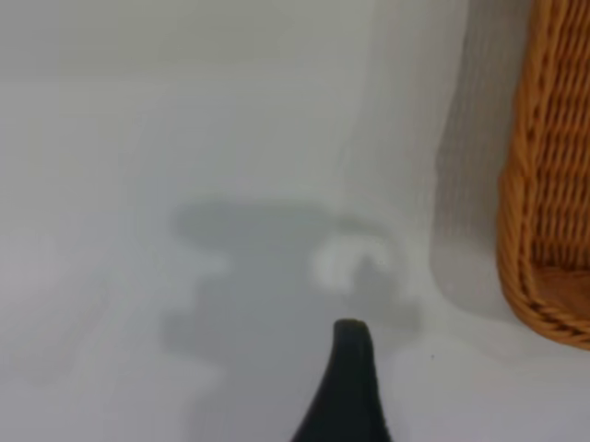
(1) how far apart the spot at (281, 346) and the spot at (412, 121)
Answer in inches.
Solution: 6.7 inches
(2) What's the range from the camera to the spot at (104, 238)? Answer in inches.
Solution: 14.2 inches
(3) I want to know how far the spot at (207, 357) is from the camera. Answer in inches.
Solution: 14.1 inches
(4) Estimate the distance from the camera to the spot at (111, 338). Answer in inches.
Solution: 14.0 inches
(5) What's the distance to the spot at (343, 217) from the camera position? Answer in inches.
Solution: 14.4 inches
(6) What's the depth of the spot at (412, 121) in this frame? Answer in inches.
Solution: 14.7 inches
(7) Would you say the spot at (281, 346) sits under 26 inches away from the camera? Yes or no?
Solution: Yes
